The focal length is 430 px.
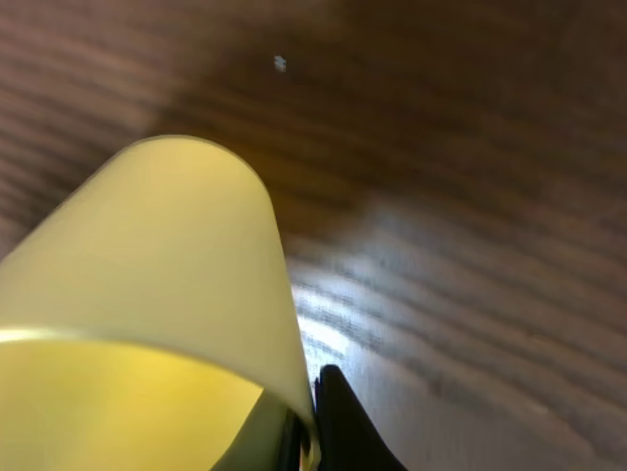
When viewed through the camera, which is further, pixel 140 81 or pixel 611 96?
pixel 140 81

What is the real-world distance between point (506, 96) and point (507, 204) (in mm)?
34

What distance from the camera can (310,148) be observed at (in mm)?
144

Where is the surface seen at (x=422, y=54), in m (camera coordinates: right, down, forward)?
(0.033, -0.056, 0.131)

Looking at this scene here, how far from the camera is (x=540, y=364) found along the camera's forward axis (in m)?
0.152

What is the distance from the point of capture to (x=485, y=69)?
0.426 feet

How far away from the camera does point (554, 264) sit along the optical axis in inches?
5.58

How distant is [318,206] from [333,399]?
3.36 inches

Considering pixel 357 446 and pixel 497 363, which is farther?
pixel 497 363

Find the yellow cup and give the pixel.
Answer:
(140, 288)

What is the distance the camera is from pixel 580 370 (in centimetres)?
15.0

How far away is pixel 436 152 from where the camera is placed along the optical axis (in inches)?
5.44

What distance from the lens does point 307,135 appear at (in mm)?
143

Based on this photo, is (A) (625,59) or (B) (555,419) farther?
(B) (555,419)

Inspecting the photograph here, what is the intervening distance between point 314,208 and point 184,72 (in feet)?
0.212

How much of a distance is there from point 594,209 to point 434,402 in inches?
3.44

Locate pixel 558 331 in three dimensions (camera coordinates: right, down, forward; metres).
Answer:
(0.084, 0.033, 0.147)

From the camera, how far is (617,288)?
0.141m
